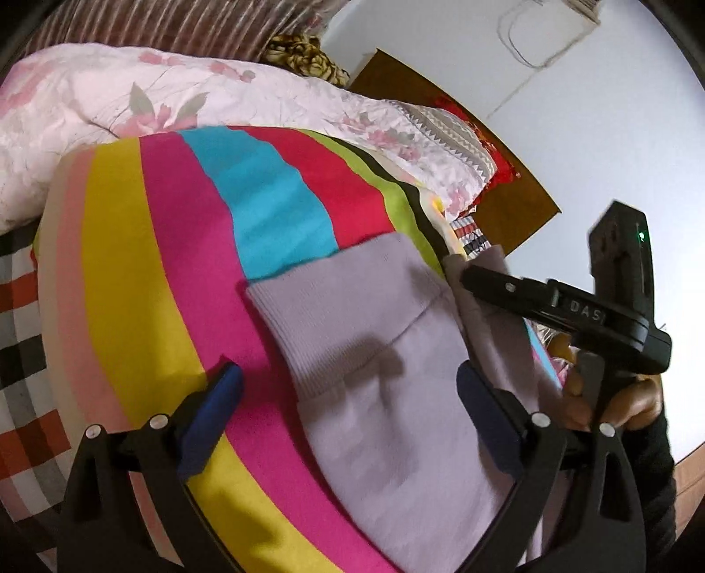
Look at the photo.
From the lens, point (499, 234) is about 133.4 cm away.
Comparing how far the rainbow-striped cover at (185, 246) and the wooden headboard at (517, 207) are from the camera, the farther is the wooden headboard.
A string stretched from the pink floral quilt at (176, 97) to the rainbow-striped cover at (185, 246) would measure 34.2 cm.
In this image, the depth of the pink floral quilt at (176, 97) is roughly 25.7 cm.
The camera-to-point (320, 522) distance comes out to 8.6 cm.
